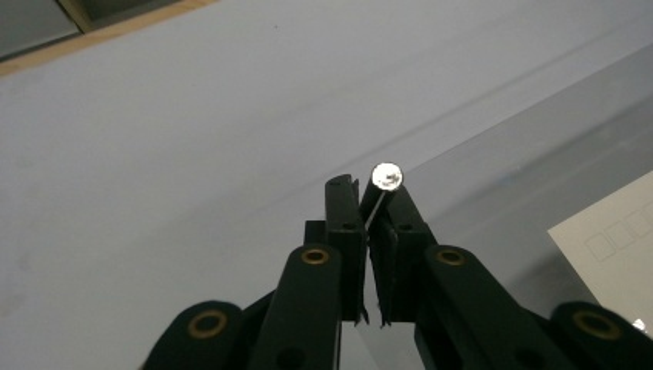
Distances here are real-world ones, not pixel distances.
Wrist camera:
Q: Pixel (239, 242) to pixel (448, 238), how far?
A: approximately 12 cm
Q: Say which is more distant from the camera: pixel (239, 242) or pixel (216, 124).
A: pixel (216, 124)
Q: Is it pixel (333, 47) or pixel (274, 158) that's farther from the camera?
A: pixel (333, 47)
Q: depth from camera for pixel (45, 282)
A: approximately 18 cm
